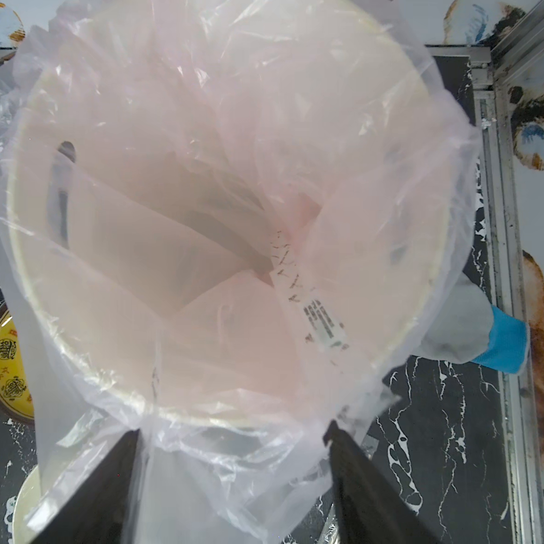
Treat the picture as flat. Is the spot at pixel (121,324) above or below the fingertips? Above.
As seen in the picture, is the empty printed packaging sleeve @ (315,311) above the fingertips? Yes.
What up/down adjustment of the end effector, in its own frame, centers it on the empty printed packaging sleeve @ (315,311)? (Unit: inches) Up 0.2in.
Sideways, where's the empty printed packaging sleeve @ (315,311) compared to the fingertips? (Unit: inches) Right 1.4in.
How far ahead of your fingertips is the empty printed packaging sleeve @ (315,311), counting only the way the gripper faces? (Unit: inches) Around 2.5in.
